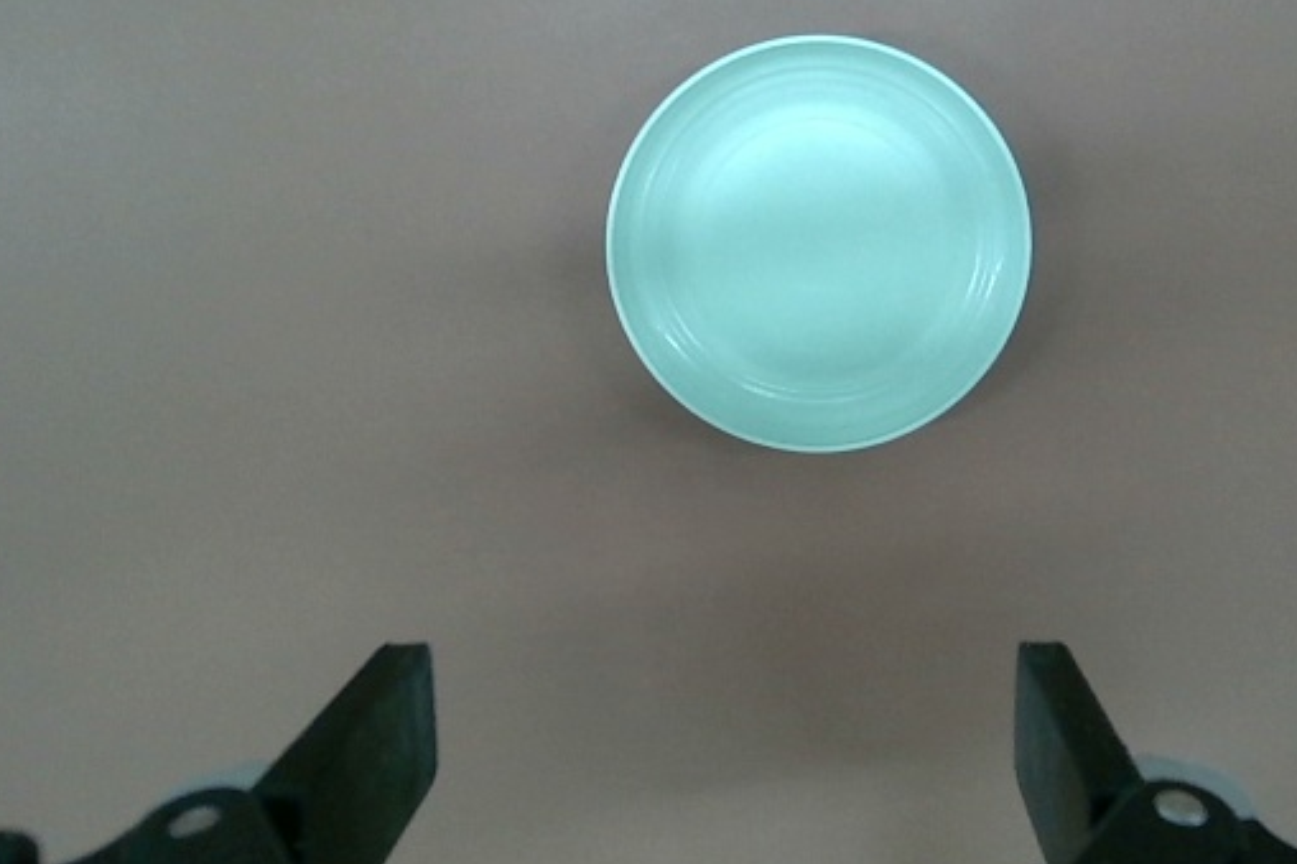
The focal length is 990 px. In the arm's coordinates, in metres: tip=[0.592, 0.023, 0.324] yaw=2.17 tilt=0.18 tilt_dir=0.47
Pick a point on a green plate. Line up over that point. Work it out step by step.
Green plate: at (819, 223)
Where the gripper would land: (783, 239)
Offset right in the picture ≈ 0.017 m
Offset up in the picture ≈ 0.008 m
Picture right, in the arm's axes = (cos(yaw), sin(yaw)) = (cos(2.17), sin(2.17)) = (-0.564, 0.826)
Picture up, in the arm's axes = (-sin(yaw), cos(yaw)) = (-0.826, -0.564)
Move = offset right × picture right + offset up × picture up = 0.017 × (-0.564, 0.826) + 0.008 × (-0.826, -0.564) = (-0.016, 0.010) m
Goal = tip + move = (0.592, 0.023) + (-0.016, 0.010) = (0.576, 0.033) m
Length of the move = √((-0.016)² + 0.010²) = 0.019 m
Lined up before moving (within 0.02 m)? 0.019 < 0.02, so yes
